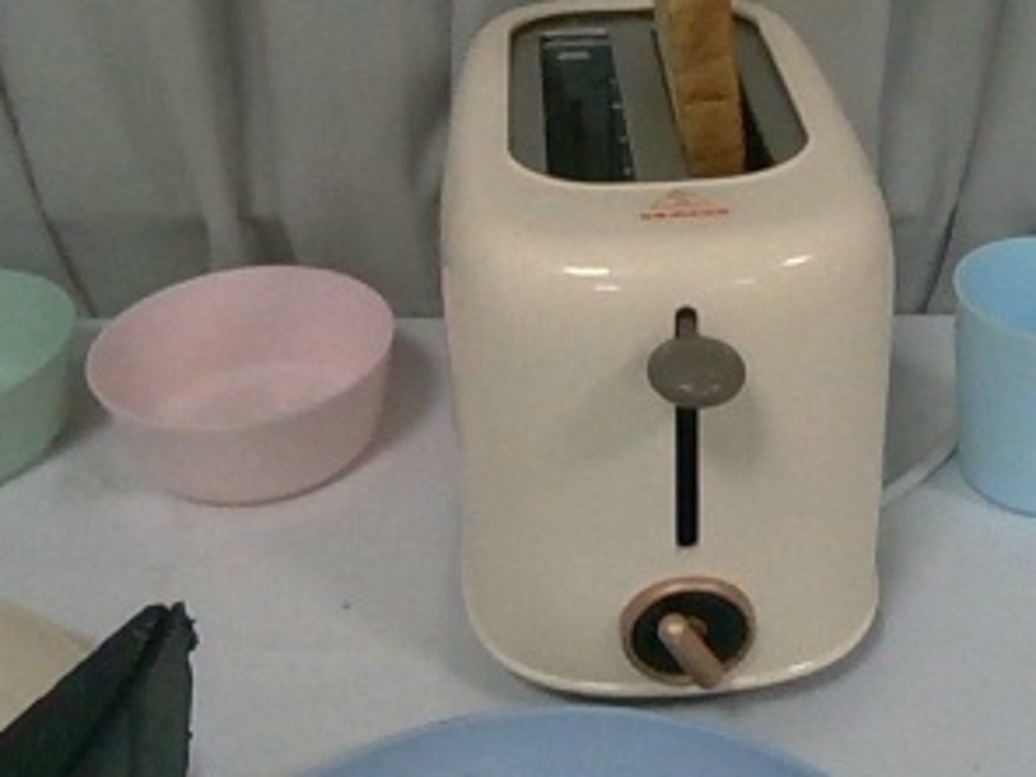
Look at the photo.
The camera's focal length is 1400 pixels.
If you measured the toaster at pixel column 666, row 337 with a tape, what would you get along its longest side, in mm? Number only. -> 186
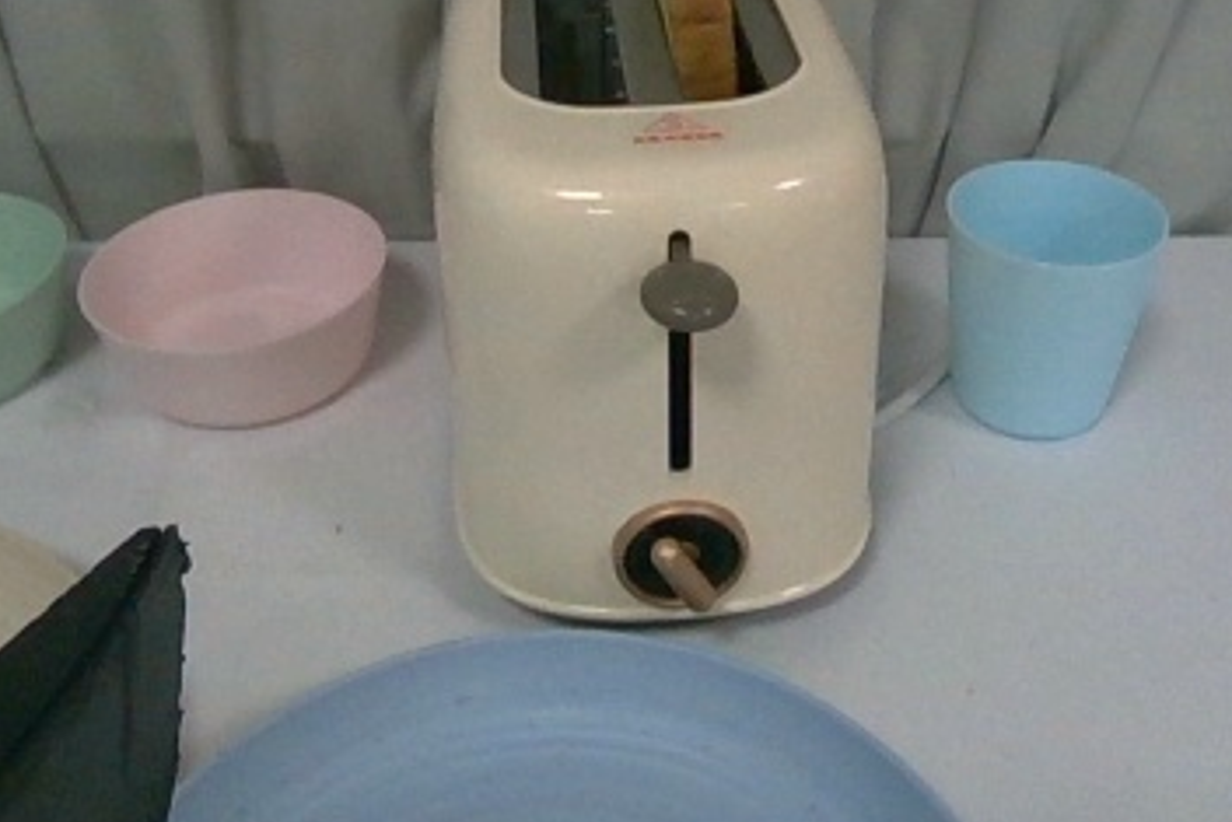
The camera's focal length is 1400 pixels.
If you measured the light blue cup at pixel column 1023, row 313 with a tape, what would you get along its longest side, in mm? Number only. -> 100
